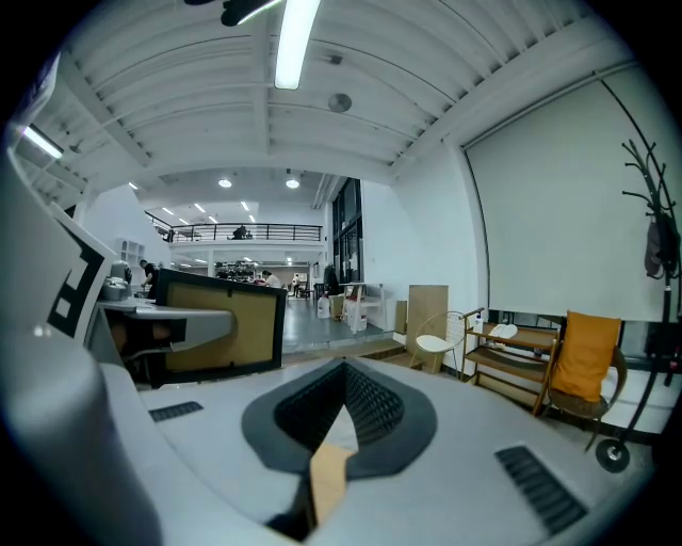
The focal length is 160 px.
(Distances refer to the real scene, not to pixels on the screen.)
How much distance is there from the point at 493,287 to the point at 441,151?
65.62 inches

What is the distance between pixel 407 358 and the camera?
1.834 meters

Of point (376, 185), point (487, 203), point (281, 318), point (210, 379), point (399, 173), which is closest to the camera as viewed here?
point (210, 379)

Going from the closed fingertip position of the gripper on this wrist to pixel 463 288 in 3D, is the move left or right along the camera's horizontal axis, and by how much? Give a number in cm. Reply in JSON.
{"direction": "right", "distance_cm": 121.2}

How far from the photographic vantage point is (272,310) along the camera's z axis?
0.201 metres

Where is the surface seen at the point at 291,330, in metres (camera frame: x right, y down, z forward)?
(-0.877, 0.896, 2.534)

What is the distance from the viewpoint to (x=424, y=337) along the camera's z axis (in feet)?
5.073

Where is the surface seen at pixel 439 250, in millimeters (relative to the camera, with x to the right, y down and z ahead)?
(1111, -305, 1710)

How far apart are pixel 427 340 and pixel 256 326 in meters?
1.707

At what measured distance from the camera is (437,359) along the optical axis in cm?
160.3

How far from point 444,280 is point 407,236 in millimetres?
893

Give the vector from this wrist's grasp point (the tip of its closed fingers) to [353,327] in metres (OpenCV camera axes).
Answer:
(0.146, 0.745, 2.308)

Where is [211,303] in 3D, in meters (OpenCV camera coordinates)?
(-0.134, 0.027, 0.134)

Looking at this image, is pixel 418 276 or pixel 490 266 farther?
pixel 418 276

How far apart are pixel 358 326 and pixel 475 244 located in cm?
189.8

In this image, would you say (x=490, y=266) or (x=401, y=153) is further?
(x=401, y=153)

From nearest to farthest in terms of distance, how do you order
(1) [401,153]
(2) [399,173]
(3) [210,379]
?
(3) [210,379] < (1) [401,153] < (2) [399,173]

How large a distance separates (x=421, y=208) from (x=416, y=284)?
1.025 meters

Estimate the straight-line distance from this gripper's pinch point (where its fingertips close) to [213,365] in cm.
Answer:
14.5

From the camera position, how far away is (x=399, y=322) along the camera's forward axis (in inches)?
90.54

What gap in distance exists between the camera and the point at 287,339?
209.8 centimetres

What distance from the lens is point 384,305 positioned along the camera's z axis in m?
2.410

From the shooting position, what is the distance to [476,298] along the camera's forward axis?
1268mm

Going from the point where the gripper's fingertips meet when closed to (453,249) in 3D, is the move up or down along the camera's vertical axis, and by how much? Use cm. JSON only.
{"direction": "up", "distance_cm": 34.5}

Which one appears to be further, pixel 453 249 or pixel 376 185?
pixel 376 185

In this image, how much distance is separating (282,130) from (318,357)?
282.9cm

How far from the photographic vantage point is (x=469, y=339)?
4.193 ft
